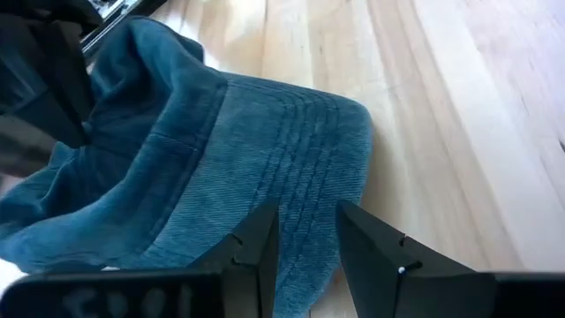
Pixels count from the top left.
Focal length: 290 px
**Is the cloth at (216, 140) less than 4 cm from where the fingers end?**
no

